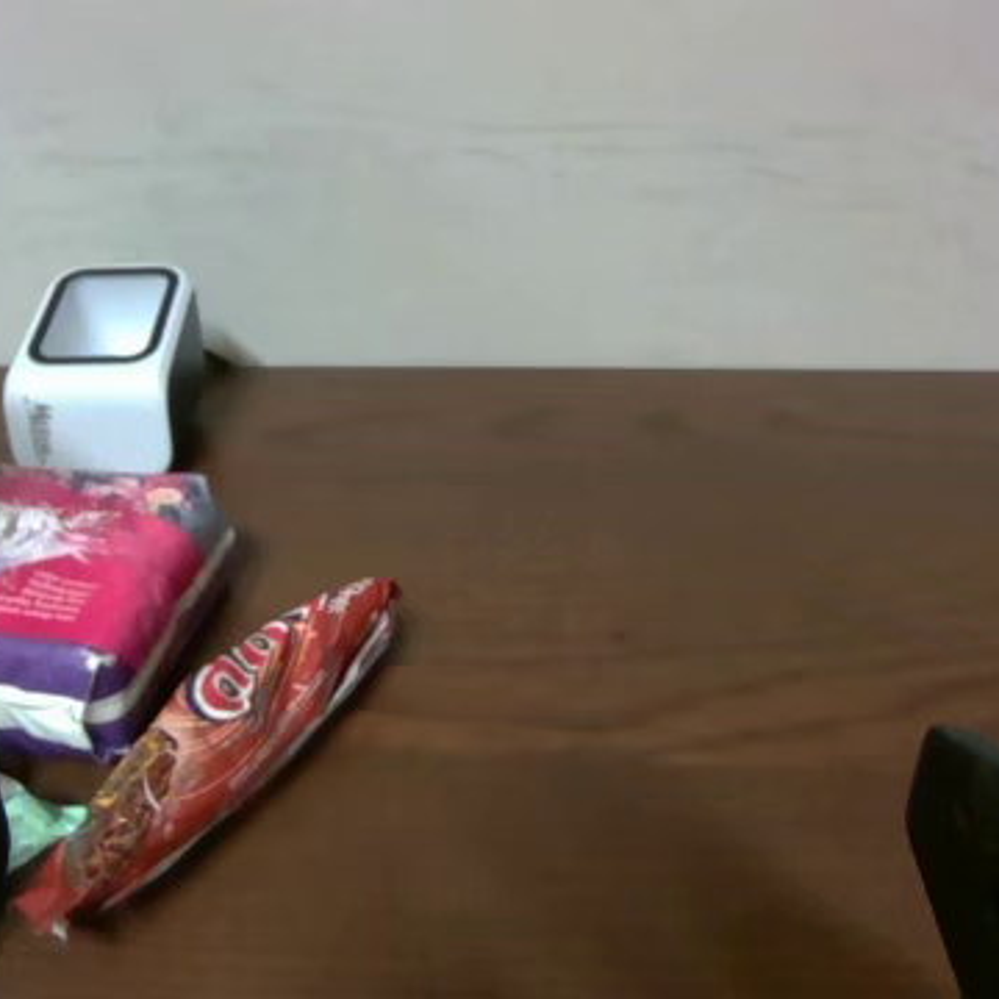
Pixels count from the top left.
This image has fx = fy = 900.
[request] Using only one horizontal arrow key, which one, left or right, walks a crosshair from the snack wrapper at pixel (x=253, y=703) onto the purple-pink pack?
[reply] Left.
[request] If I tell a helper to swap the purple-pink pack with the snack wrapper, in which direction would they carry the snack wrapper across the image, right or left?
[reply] Left.
